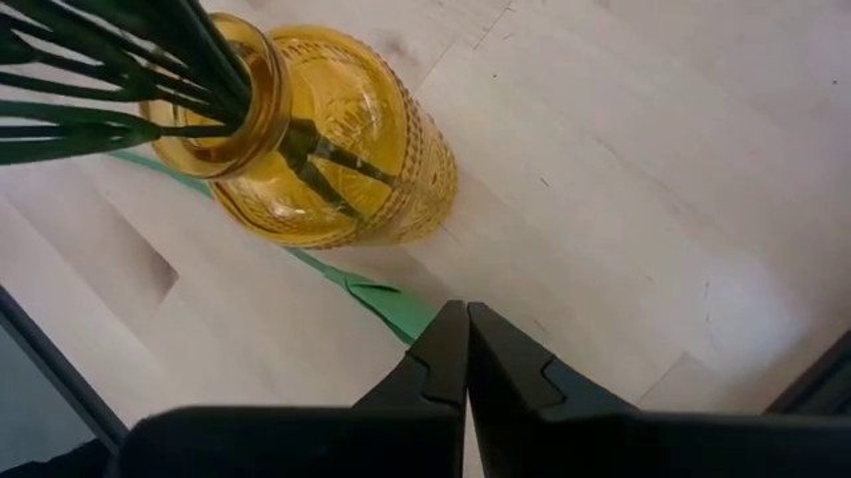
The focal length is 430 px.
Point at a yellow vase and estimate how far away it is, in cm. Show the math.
Pixel: (355, 186)
Endpoints: (272, 240), (362, 44)
Span in the image = √((362 − 272)² + (240 − 44)²) = 216 px
Actual span ≈ 5.7 cm
Depth = focal length × actual span / span in the image = 430 × 5.7 / 216 = 11.3 cm
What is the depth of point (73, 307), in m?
0.25
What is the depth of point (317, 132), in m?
0.10
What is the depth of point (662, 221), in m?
0.18
